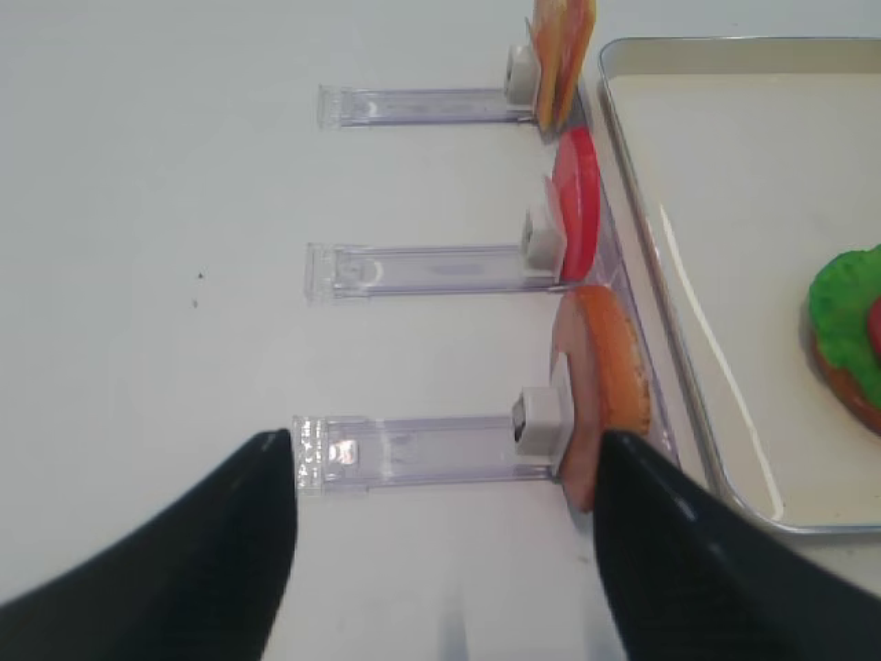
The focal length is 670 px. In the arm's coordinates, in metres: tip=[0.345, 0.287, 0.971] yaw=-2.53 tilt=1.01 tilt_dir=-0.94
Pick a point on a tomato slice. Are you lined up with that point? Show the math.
Tomato slice: at (576, 171)
Spot straight below the gripper: (450, 652)
Gap right in the image ≈ 0.067 m
Gap up in the image ≈ 0.207 m
Image right, in the arm's axes = (cos(yaw), sin(yaw)) = (cos(-2.53), sin(-2.53)) = (-0.819, -0.574)
Image up, in the arm's axes = (-sin(yaw), cos(yaw)) = (0.574, -0.819)
Move = gap right × image right + gap up × image up = 0.067 × (-0.819, -0.574) + 0.207 × (0.574, -0.819) = (0.064, -0.208) m
New position = tip + move = (0.345, 0.287) + (0.064, -0.208) = (0.409, 0.079) m
Distance to move = √(0.064² + (-0.208)²) = 0.218 m
Lined up (within 0.02 m)? 0.218 ≥ 0.02, so no
